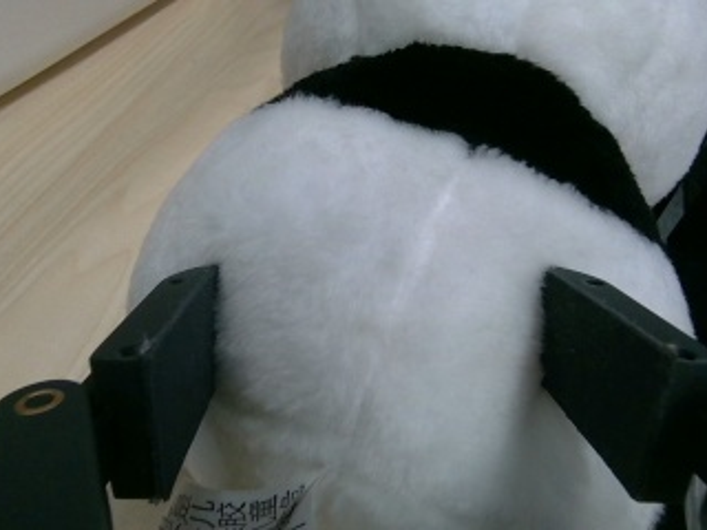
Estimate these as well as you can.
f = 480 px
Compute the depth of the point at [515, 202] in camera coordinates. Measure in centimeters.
9.9 centimetres
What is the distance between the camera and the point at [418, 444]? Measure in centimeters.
8.7 centimetres
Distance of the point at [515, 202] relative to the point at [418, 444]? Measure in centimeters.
5.2 centimetres
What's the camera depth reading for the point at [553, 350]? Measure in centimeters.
9.1 centimetres
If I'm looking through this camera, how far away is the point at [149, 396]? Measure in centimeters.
6.5 centimetres
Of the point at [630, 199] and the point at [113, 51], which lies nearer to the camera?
the point at [630, 199]
